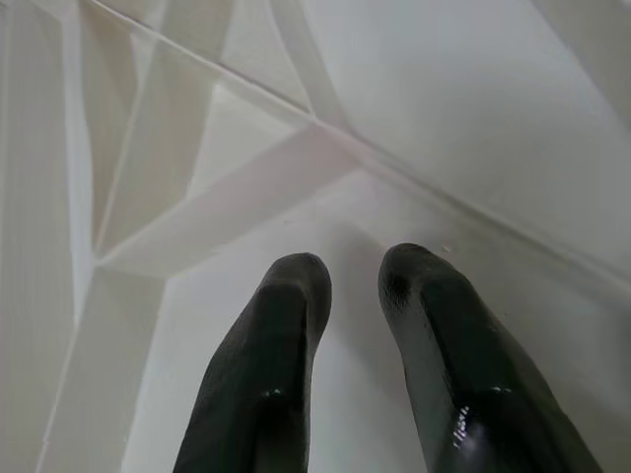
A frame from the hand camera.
[INFO] point (164, 299) depth: 15.7 centimeters
[INFO] distance point (569, 92) to point (584, 68): 0.7 centimeters
[INFO] point (368, 119) range from camera: 13.8 centimeters
[INFO] est. distance point (583, 74) to point (438, 120): 4.1 centimeters
[INFO] point (569, 92) distance from lens: 11.6 centimeters
[INFO] camera-to-point (178, 300) distance: 15.2 centimeters
